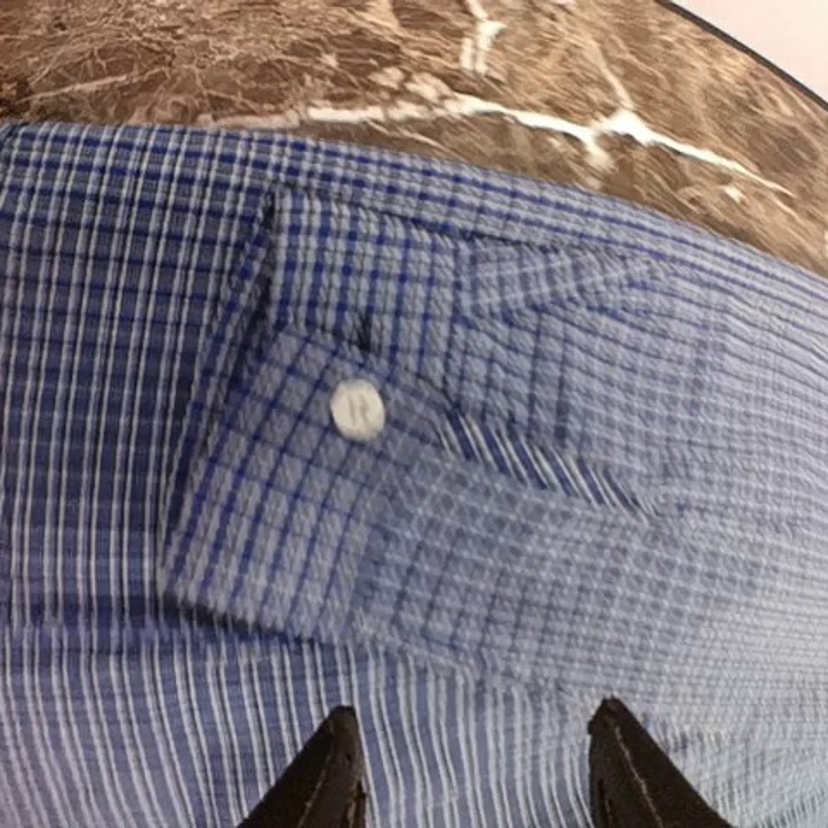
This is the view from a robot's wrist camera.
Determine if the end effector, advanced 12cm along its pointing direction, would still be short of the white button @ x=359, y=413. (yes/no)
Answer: No
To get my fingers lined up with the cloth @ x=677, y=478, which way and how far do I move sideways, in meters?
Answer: Right 0.065m
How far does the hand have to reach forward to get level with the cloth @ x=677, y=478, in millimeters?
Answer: 95mm
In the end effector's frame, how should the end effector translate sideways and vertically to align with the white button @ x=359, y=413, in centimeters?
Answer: Left 2.9cm; up 2.8cm
